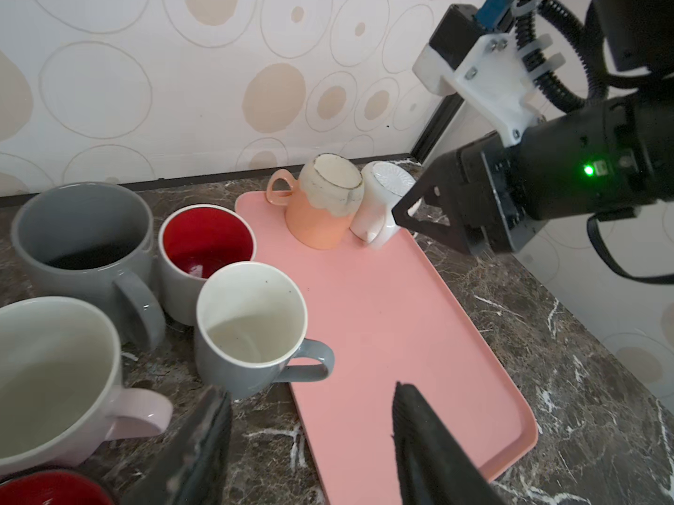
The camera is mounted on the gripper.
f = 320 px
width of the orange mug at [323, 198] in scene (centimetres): 11.6
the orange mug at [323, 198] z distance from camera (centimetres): 38.0
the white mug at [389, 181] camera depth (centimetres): 43.8
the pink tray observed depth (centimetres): 39.2
